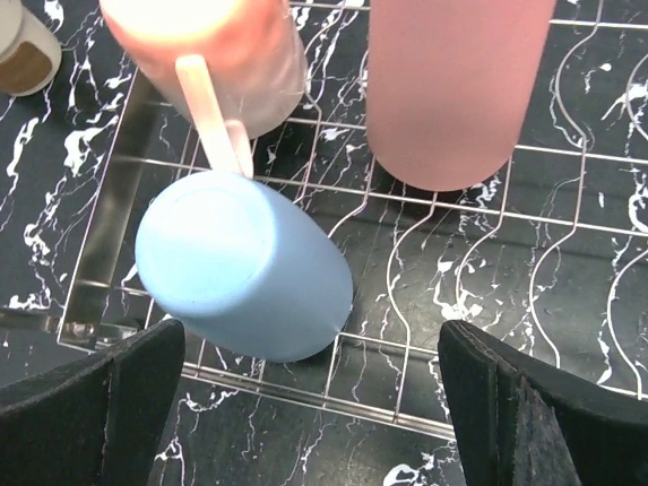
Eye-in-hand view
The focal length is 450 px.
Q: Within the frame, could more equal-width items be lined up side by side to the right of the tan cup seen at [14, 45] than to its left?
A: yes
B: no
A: A
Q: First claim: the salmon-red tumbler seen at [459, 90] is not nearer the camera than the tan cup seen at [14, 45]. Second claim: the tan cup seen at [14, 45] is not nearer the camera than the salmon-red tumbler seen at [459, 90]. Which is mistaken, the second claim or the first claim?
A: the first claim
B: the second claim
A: A
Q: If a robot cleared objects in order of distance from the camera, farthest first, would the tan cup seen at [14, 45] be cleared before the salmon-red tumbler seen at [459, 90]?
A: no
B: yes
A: B
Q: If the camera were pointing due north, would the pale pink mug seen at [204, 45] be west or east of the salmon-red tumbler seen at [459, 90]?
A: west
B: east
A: A
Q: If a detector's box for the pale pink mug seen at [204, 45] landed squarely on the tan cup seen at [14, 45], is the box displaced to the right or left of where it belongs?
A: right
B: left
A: B
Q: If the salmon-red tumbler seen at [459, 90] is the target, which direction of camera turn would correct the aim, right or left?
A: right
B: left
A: A
